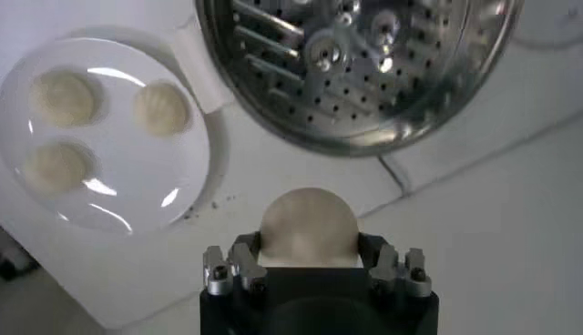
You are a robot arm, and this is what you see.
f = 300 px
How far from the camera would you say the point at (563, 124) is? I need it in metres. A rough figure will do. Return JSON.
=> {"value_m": 0.54}
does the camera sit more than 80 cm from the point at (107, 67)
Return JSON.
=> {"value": false}
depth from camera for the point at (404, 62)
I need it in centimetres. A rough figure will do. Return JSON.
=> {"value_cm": 33}
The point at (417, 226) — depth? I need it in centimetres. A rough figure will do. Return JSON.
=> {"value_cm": 58}
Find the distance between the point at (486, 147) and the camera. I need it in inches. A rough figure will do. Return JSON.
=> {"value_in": 22}
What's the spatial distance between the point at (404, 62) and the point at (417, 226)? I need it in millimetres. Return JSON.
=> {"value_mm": 355}
